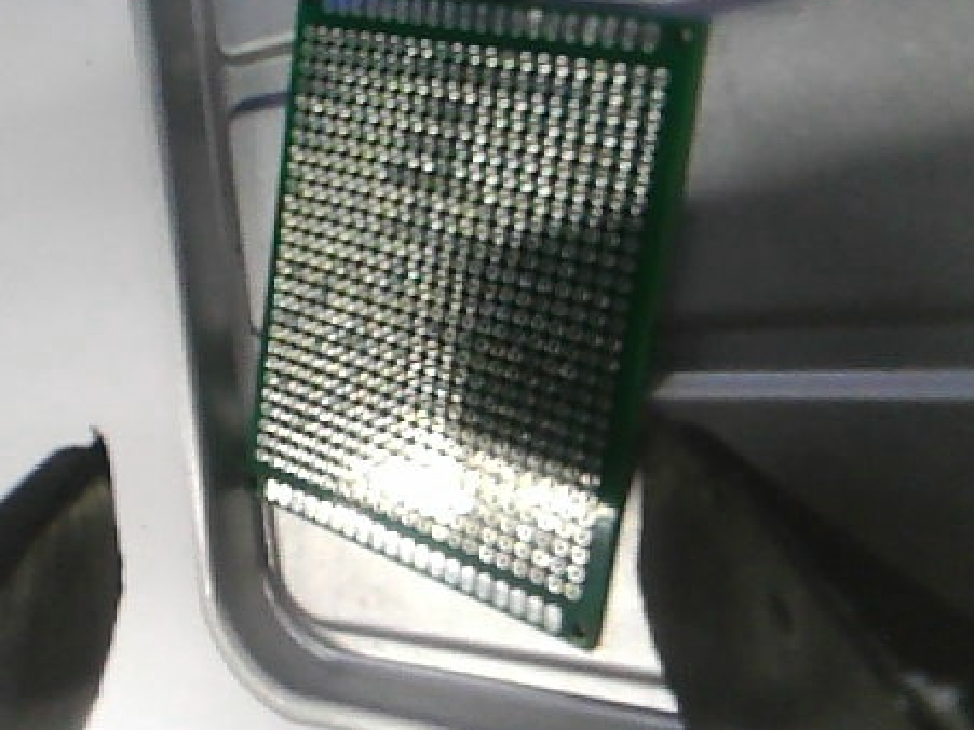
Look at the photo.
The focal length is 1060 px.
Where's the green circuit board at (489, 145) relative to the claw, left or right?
right
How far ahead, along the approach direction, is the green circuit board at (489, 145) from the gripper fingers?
approximately 3.5 centimeters
